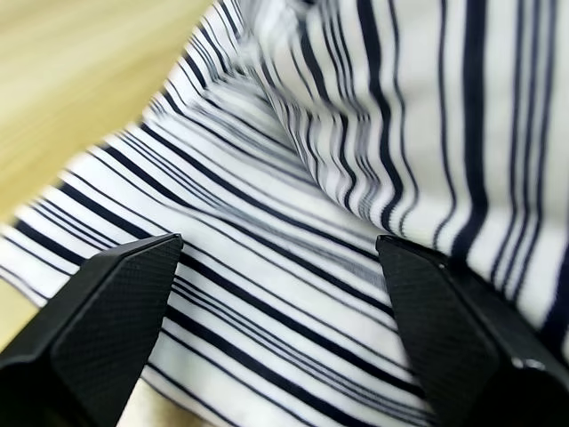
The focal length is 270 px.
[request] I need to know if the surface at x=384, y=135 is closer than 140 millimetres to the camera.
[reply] yes
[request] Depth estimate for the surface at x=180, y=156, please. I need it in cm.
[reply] About 13.0 centimetres from the camera.
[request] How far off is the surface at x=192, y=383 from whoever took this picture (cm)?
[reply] Looks like 8.2 centimetres.
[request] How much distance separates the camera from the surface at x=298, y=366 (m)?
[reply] About 0.084 metres.
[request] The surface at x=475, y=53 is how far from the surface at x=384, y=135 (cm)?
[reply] 2.8 centimetres
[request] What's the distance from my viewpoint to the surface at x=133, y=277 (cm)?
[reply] I'd estimate 7.0 centimetres.
